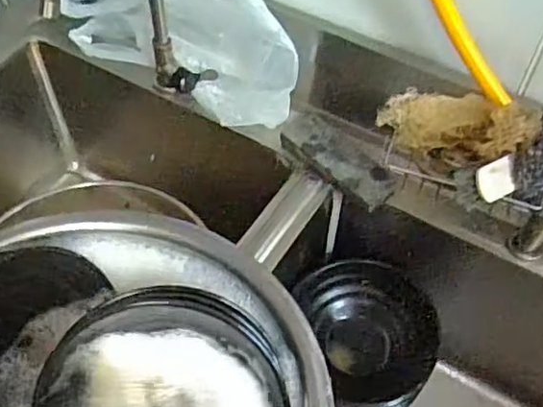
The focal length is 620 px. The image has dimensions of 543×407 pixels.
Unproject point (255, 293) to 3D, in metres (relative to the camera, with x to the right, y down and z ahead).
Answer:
(-0.014, 0.078, 0.537)

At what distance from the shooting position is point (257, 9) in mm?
699

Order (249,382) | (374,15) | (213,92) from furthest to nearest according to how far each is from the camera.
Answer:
1. (213,92)
2. (374,15)
3. (249,382)

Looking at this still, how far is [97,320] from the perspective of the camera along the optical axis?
0.490 m

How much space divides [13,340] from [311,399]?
264mm

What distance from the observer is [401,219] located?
79.5cm

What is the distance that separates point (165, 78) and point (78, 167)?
33.6 centimetres

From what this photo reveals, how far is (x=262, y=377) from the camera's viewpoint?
1.599 feet

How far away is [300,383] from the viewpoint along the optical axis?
47.9 centimetres

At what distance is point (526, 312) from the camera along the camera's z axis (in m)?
0.865

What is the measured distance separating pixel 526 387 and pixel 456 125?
0.435 meters

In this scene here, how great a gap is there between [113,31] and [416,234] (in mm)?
497

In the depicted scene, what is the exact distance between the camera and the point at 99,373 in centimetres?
48.2

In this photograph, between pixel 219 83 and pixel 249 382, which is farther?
pixel 219 83

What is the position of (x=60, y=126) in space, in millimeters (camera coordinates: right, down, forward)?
(-356, -130, 1051)

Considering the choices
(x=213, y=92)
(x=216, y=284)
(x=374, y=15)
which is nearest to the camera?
(x=216, y=284)

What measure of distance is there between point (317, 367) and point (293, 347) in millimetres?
26

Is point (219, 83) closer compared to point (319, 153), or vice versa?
point (319, 153)

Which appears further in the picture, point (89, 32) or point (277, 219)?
point (89, 32)

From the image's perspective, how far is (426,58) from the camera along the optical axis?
27.83 inches

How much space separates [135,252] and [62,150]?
22.81 inches

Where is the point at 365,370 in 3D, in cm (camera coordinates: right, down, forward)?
(12.4, 22.0, 81.3)

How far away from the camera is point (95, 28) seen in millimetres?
883
